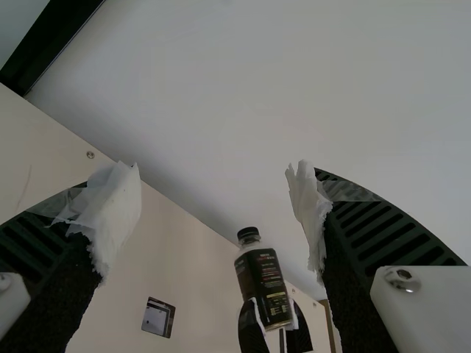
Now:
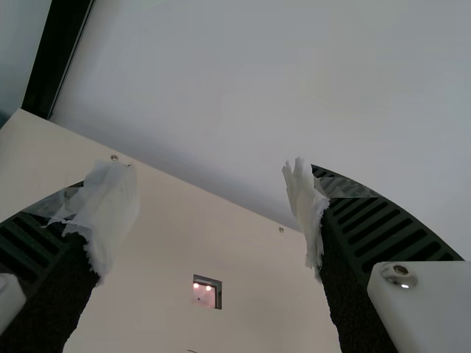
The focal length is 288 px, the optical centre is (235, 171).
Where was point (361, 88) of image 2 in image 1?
[355, 145]
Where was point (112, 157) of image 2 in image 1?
[88, 154]
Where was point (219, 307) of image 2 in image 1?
[167, 335]
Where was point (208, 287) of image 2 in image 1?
[160, 311]
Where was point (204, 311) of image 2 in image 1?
[154, 338]
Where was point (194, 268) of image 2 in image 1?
[151, 290]
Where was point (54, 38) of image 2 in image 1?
[56, 18]
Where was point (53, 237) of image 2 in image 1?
on the gripper
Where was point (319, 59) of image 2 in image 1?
[324, 109]
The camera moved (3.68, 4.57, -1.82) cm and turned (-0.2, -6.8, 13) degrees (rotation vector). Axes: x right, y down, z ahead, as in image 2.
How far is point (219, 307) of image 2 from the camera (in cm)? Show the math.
In image 1: (167, 335)
Lens distortion: small
Without the rotation = (167, 335) rotated by (0.2, 6.8, -13) degrees = (240, 339)
Shift in y = 339 - 307 = 32 px
Pixels from centre = 339 - 171 = 168 px
Depth = (focal length × move down - pixels from centre × move ahead) / shift = (288 × 4.57 - 168 × (-1.82)) / 32 = (1316.16 - (-305.76)) / 32 = 1621.92 / 32 = 50.7 cm
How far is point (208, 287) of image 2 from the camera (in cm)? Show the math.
In image 1: (160, 311)
Lens distortion: small
Without the rotation = (160, 311) rotated by (0.2, 6.8, -13) degrees = (228, 317)
Shift in y = 317 - 287 = 30 px
Pixels from centre = 317 - 171 = 146 px
Depth = (focal length × move down - pixels from centre × move ahead) / shift = (288 × 4.57 - 146 × (-1.82)) / 30 = (1316.16 - (-265.72)) / 30 = 1581.88 / 30 = 52.7 cm
